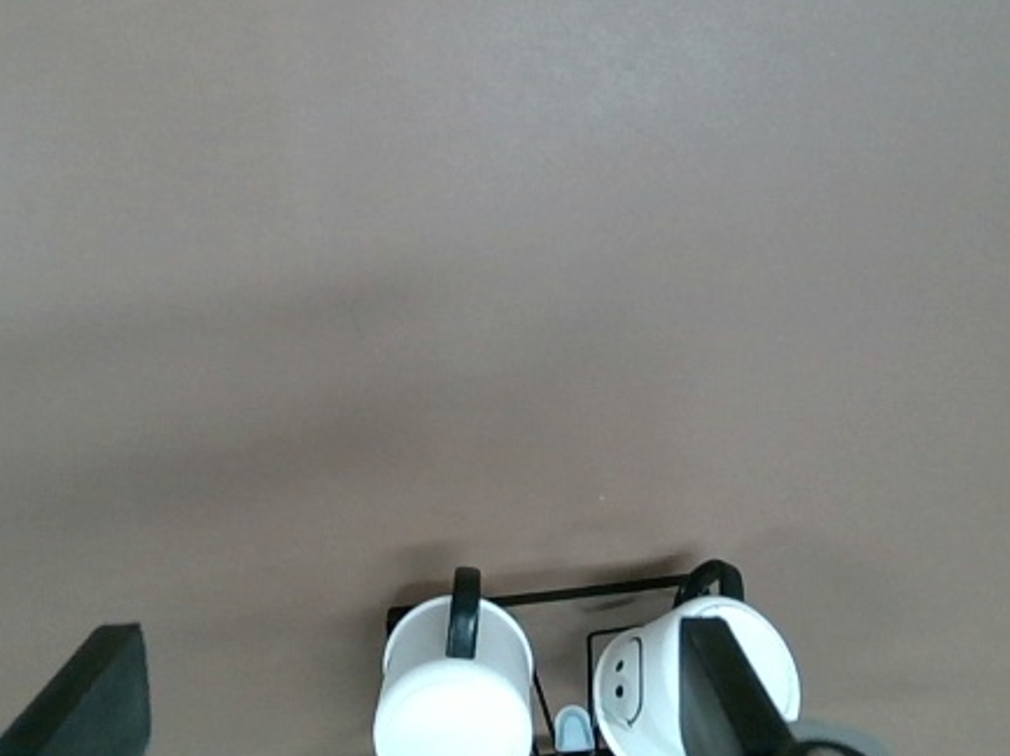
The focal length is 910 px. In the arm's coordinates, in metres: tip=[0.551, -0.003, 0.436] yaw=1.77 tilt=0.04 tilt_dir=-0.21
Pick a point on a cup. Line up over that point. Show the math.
Cup: pixel (456, 687)
Spot straight below the gripper: (461, 298)
Error right in the picture ≈ -0.002 m
Error up in the picture ≈ -0.190 m
Picture right, in the arm's axes = (cos(yaw), sin(yaw)) = (cos(1.77), sin(1.77)) = (-0.198, 0.980)
Picture up, in the arm's axes = (-sin(yaw), cos(yaw)) = (-0.980, -0.198)
Move = error right × picture right + error up × picture up = -0.002 × (-0.198, 0.980) + (-0.190) × (-0.980, -0.198) = (0.187, 0.036) m
Goal = tip + move = (0.551, -0.003) + (0.187, 0.036) = (0.738, 0.033) m
Length of the move = √(0.187² + 0.036²) = 0.190 m
Lined up to begin with (within 0.02 m)? 0.190 ≥ 0.02, so no
